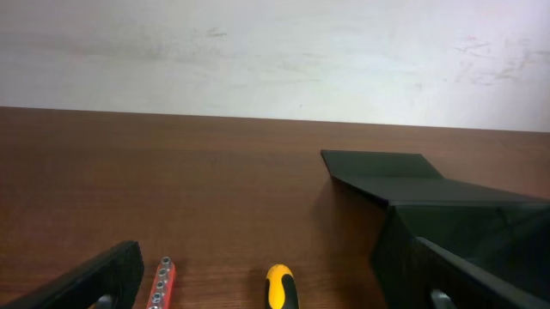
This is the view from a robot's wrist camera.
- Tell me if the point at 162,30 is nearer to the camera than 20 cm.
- no
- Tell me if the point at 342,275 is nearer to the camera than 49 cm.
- yes
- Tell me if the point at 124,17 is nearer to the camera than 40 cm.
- no
